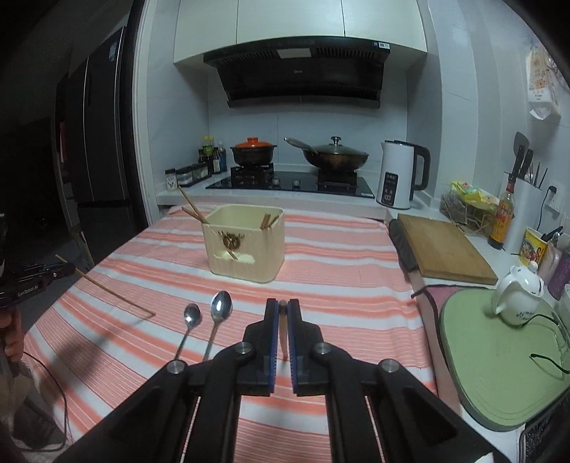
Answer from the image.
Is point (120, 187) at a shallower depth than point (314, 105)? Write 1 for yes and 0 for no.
1
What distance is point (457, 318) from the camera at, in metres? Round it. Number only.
0.25
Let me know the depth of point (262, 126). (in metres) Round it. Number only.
1.23
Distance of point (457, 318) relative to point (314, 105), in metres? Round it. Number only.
1.27
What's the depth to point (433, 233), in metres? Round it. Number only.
0.49
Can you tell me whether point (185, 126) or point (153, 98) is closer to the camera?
point (153, 98)
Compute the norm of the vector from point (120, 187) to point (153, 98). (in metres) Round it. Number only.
0.49
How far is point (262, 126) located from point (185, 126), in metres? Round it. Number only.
0.48
